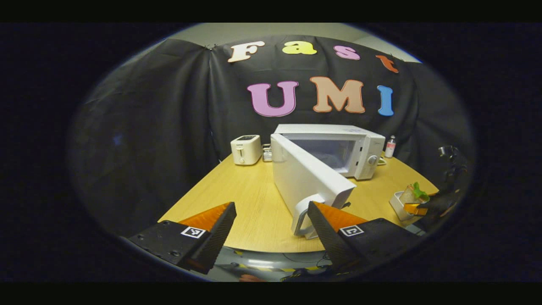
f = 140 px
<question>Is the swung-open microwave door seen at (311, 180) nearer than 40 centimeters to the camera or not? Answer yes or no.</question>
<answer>yes</answer>
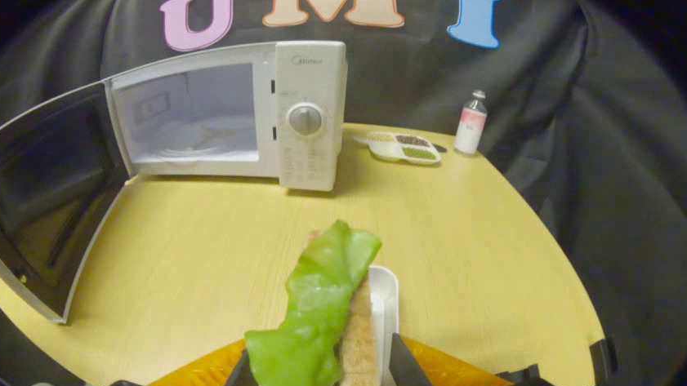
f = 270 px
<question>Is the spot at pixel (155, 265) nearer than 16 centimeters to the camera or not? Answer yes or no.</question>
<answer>no</answer>
